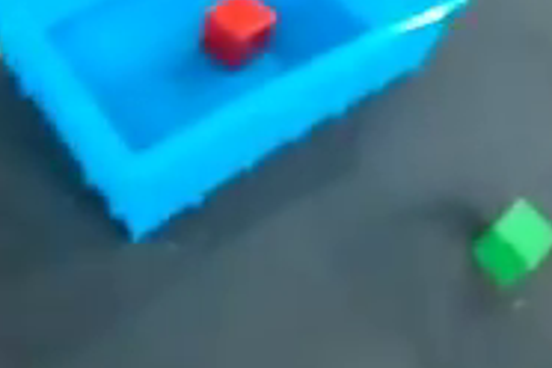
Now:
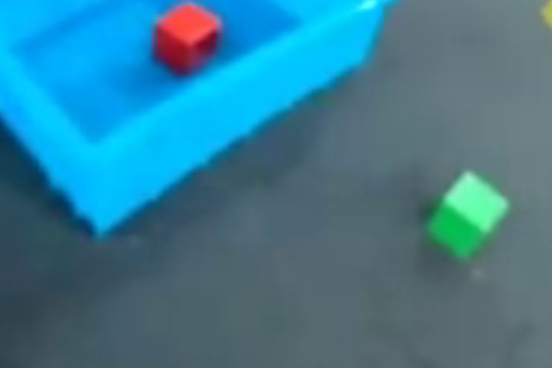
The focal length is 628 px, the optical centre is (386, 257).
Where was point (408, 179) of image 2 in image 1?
[458, 200]
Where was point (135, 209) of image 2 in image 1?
[173, 214]
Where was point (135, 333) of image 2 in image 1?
[167, 346]
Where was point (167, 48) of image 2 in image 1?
[217, 40]
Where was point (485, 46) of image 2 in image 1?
[543, 55]
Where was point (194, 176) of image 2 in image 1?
[237, 180]
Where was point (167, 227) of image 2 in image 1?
[207, 233]
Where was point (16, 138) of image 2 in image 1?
[52, 123]
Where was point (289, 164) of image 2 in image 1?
[337, 173]
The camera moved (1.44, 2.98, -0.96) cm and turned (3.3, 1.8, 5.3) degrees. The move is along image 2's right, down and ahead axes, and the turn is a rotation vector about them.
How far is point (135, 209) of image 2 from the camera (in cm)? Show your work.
Same point in image 1: (173, 214)
Lens distortion: too large to triangulate
Estimated depth: about 30.4 cm
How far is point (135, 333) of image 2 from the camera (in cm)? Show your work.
Same point in image 1: (167, 346)
Lens distortion: too large to triangulate
Estimated depth: about 27.3 cm
